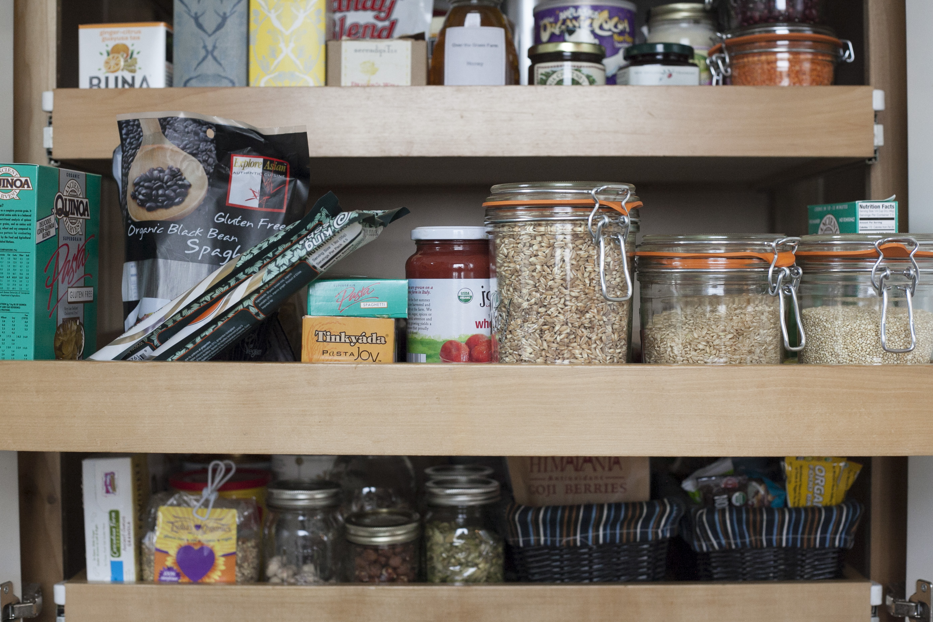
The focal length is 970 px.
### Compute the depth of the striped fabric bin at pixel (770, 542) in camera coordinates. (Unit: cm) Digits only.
91.4

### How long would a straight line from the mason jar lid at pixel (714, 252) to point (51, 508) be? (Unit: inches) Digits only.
25.9

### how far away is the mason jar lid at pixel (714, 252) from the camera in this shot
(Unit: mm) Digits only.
809

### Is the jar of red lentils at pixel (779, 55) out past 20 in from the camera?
yes

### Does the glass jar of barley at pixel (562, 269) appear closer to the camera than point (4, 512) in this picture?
yes

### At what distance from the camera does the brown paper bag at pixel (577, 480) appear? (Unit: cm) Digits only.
95.3

